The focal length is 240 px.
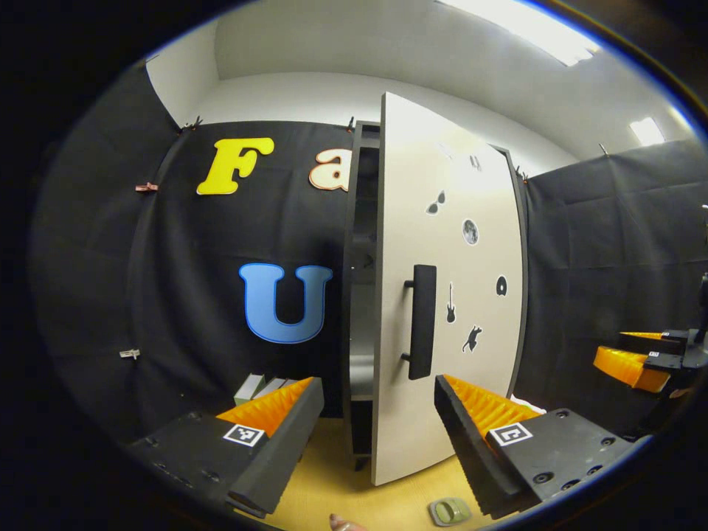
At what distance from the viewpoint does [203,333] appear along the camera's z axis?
0.714 m

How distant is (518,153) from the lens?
114.8 cm

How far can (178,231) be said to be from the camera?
727mm

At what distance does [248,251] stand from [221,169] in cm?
42.5

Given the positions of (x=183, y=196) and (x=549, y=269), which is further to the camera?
(x=549, y=269)

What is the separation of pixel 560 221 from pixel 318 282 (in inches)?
52.24

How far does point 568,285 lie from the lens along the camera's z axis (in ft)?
2.756

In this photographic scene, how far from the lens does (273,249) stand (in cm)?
81.4

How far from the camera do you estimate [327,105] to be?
94.6cm

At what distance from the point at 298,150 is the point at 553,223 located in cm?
140.4

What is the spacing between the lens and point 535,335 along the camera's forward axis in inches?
37.30

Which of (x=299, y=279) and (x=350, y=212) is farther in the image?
(x=299, y=279)

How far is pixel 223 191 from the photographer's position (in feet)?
2.582

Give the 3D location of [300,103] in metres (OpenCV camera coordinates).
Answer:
(-0.301, -0.936, 0.918)

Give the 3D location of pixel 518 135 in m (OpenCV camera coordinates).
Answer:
(1.187, -1.123, 1.174)

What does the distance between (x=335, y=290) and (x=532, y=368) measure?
115.9 centimetres

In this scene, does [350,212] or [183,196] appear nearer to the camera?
[350,212]

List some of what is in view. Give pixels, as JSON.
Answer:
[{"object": "dark cabinet", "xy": [352, 221]}, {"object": "wooden table", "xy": [335, 479]}, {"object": "black handle", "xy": [421, 321]}]
